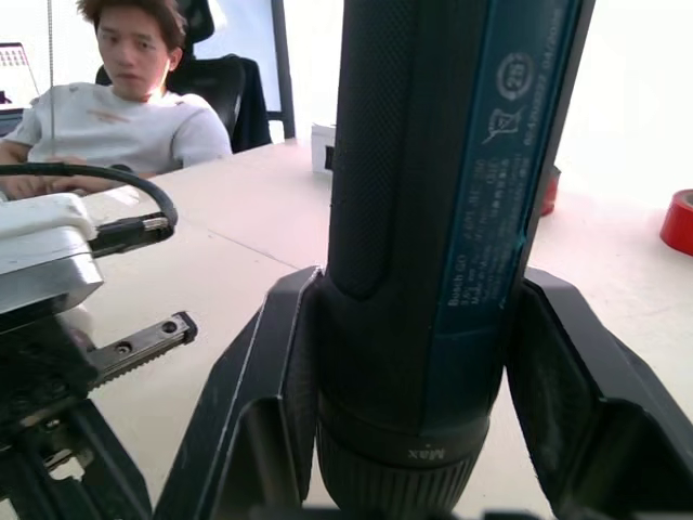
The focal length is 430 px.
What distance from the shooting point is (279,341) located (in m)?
0.066

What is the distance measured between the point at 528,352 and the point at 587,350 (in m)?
0.013

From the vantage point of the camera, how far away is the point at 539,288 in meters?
0.073

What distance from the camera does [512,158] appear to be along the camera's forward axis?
0.061 meters

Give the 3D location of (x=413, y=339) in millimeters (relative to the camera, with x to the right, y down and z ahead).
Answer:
(11, 14, 70)

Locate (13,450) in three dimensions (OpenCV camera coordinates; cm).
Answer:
(-10.4, 6.0, 12.9)

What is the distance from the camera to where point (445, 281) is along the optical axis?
65 mm

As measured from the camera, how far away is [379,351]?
0.073m

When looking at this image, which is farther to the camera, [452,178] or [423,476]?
[423,476]

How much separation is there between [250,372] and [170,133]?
106.5cm

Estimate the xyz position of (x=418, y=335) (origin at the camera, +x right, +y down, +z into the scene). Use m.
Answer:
(0.012, 0.013, 0.070)

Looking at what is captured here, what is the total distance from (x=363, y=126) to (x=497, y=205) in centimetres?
2.4

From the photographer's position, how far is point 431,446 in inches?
3.12

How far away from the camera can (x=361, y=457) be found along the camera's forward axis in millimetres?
84

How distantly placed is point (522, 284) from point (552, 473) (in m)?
0.031

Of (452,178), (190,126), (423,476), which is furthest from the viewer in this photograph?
(190,126)

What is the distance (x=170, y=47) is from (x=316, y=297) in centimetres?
112.1

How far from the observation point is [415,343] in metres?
0.070

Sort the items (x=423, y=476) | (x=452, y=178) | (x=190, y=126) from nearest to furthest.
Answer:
(x=452, y=178)
(x=423, y=476)
(x=190, y=126)

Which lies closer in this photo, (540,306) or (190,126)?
(540,306)

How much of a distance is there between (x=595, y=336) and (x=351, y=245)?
4.0cm

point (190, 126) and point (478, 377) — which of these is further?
point (190, 126)

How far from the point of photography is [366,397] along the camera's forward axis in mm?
78
